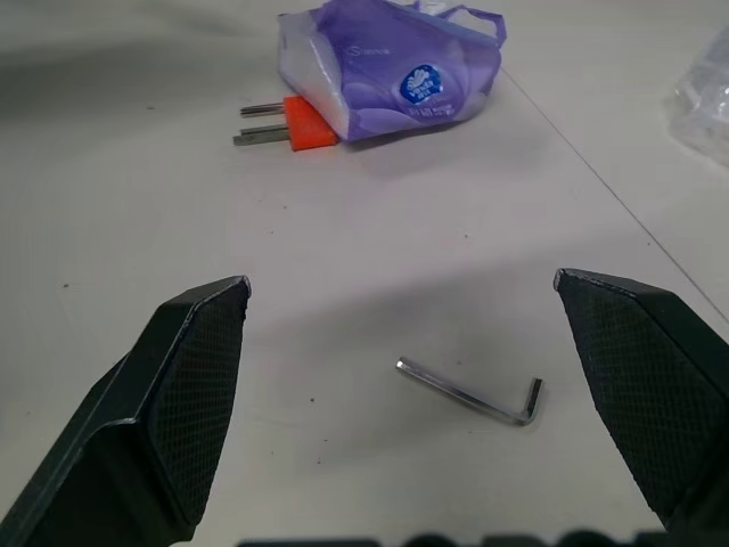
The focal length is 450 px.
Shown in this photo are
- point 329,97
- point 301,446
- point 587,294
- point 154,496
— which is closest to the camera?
point 154,496

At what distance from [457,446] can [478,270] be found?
98mm

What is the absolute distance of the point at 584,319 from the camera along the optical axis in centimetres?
9.2

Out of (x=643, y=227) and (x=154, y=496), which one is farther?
(x=643, y=227)

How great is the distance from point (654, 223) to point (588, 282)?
263 millimetres

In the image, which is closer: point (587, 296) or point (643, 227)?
point (587, 296)

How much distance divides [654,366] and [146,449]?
0.076 metres

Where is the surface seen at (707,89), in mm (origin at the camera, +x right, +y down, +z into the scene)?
(288, -148, 368)

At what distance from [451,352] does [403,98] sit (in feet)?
0.533

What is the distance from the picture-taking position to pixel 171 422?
0.064m

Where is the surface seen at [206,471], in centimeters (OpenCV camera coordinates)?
(-2.5, 3.3, 7.4)

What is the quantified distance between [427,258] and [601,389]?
0.170m

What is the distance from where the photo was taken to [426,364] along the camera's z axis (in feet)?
0.705

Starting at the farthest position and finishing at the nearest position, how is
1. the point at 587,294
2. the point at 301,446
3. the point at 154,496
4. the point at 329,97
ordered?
1. the point at 329,97
2. the point at 301,446
3. the point at 587,294
4. the point at 154,496

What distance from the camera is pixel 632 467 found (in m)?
0.076

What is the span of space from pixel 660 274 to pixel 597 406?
0.771ft

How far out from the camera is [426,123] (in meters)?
0.298

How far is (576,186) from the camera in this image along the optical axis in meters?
0.312

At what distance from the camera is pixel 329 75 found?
27.2cm

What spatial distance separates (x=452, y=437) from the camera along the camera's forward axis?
196mm

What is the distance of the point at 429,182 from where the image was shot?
292mm

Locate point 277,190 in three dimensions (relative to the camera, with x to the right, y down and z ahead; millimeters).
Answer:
(-47, -47, 268)

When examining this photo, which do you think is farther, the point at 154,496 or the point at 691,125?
the point at 691,125
